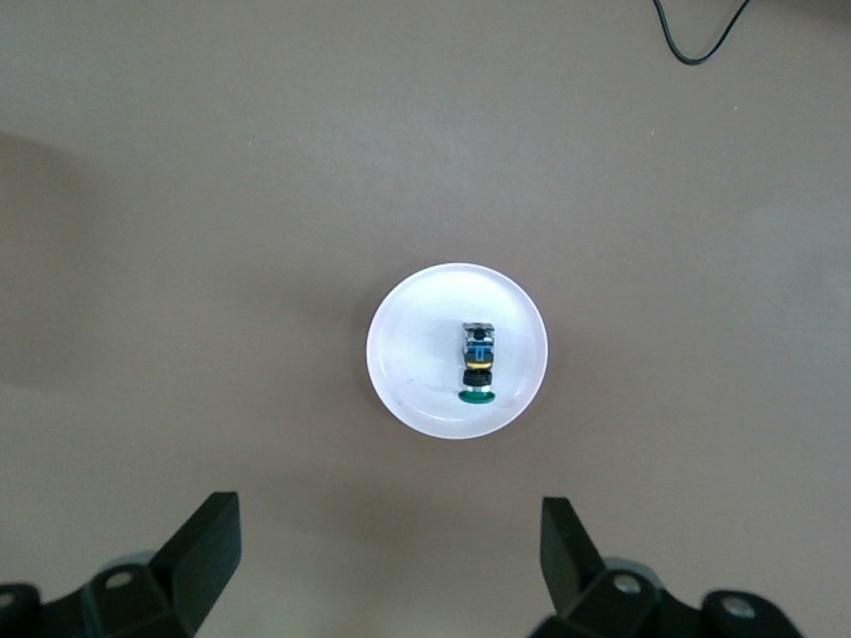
Would the gripper still be short of the small white plate at pixel (x=415, y=342) after advancing 91cm in the direction it points? Answer yes or no.

no

